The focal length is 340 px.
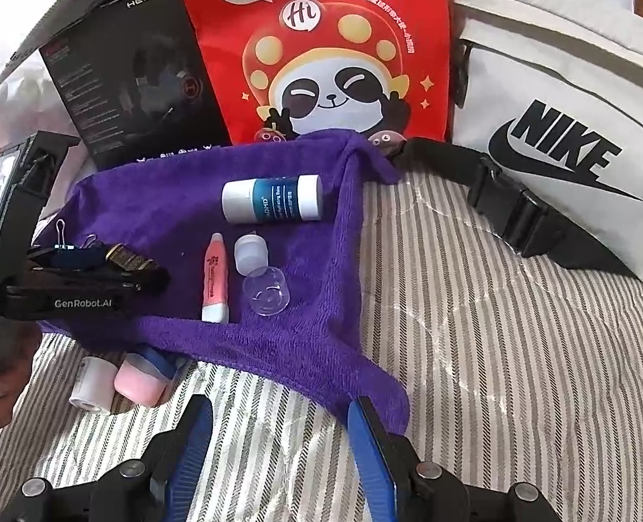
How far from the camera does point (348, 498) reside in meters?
0.133

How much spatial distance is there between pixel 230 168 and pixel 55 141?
0.191 metres

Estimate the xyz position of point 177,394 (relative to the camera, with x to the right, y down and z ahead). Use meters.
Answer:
(-0.086, 0.079, 0.180)

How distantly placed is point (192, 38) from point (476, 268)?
12.90 inches

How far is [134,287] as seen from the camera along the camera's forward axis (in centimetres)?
17.9

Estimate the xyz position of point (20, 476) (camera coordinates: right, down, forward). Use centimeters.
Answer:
(-21.6, 14.6, 13.5)

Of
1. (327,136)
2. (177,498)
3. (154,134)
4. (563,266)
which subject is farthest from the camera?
(154,134)

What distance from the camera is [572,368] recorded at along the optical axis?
16.4 centimetres

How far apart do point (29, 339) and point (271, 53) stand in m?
0.301

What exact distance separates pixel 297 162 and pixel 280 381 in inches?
7.88

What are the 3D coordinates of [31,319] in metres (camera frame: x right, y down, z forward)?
(-0.151, 0.024, 0.130)

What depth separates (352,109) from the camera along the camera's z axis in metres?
0.304

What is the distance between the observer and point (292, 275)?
0.758ft

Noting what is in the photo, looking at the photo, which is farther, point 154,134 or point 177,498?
point 154,134

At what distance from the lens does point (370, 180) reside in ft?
1.000

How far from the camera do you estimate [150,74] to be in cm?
30.0

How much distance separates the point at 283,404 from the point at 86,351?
0.542ft

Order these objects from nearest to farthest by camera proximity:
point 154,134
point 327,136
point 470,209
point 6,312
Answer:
1. point 6,312
2. point 470,209
3. point 327,136
4. point 154,134

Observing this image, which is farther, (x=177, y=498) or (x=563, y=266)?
(x=563, y=266)

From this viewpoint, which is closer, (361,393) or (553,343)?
(361,393)

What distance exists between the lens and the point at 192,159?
1.067 feet

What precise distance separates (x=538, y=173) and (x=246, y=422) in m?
0.288

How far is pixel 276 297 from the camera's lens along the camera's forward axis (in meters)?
0.218
